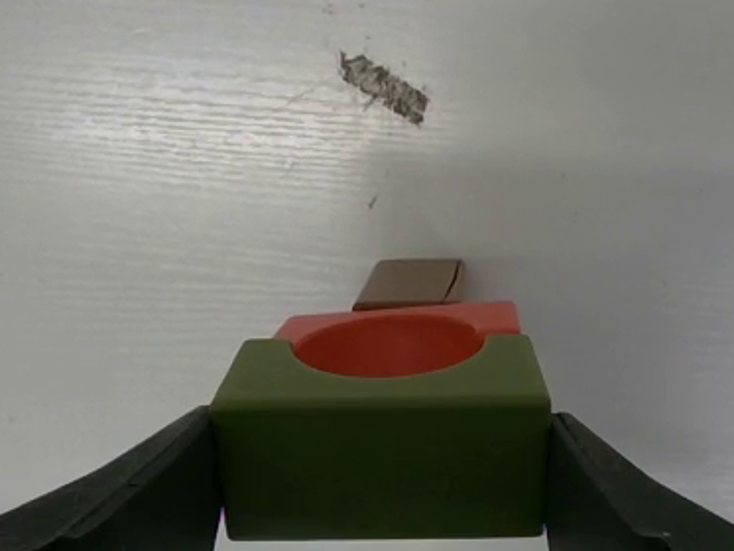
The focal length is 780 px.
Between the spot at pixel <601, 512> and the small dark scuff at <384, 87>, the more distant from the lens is the small dark scuff at <384, 87>.
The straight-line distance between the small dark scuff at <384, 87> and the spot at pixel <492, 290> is 7.4 cm.
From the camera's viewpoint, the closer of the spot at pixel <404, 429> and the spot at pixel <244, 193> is the spot at pixel <404, 429>.
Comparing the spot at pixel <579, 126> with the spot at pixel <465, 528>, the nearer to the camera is the spot at pixel <465, 528>.
